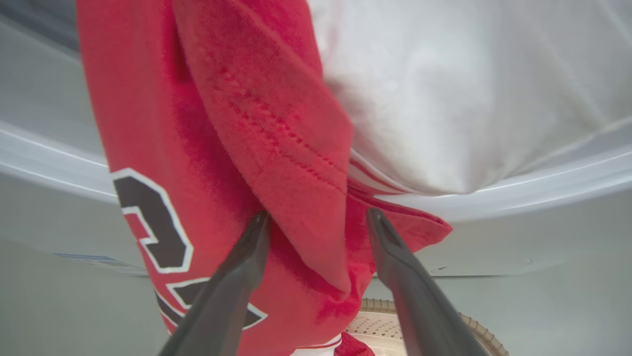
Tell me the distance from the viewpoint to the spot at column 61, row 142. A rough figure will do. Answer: 99 millimetres
